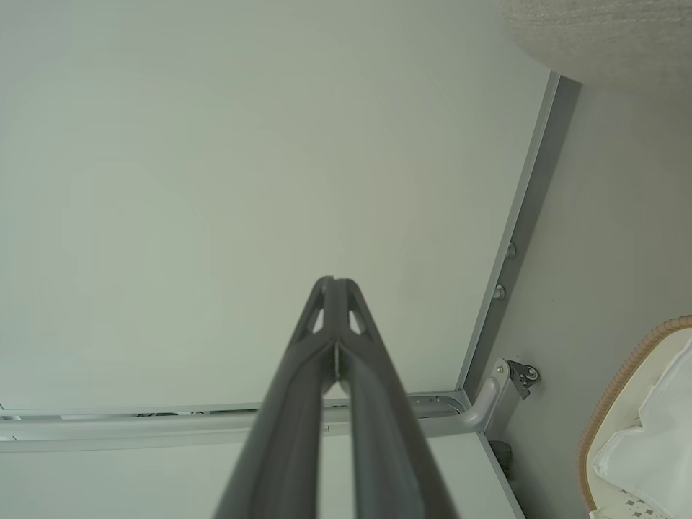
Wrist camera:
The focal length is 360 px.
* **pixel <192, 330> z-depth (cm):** 75
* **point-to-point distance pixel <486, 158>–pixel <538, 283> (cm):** 29
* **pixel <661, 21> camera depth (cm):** 17
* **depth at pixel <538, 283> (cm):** 74
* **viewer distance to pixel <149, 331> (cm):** 73
